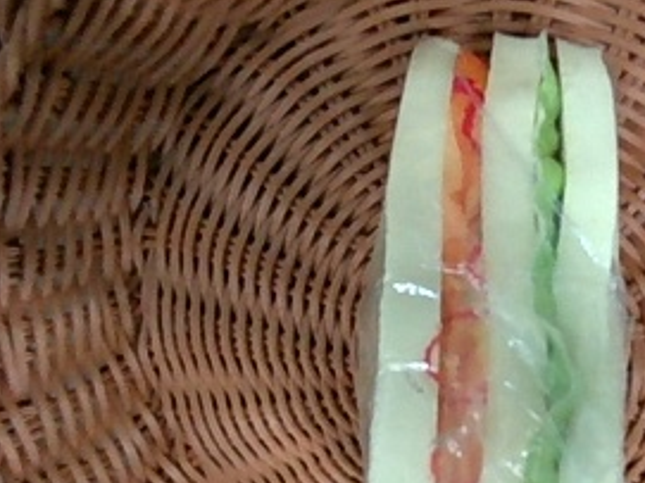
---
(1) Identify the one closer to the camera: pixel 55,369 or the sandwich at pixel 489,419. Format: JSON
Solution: {"value": "sandwich at pixel 489,419"}
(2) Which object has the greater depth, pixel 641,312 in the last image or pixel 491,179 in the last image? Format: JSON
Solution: {"value": "pixel 641,312 in the last image"}
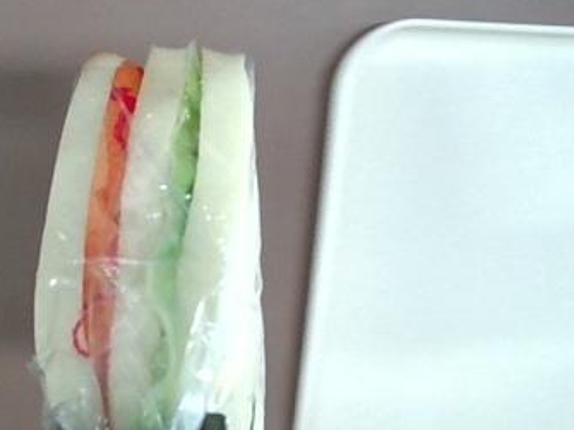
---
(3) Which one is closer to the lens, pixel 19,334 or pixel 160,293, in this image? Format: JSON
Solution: {"value": "pixel 160,293"}
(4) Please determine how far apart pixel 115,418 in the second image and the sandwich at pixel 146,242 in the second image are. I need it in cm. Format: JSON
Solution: {"value_cm": 3.5}
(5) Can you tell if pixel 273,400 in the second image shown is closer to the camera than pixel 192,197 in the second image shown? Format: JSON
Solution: {"value": false}
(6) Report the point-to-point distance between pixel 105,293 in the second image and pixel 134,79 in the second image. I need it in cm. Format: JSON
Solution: {"value_cm": 5.3}
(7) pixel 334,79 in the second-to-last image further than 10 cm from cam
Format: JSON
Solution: {"value": true}
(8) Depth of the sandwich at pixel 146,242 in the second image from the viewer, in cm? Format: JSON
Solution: {"value_cm": 13.3}
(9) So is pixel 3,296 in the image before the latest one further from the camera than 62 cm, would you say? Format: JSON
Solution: {"value": false}
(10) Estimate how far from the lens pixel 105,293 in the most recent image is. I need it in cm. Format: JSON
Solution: {"value_cm": 13.0}
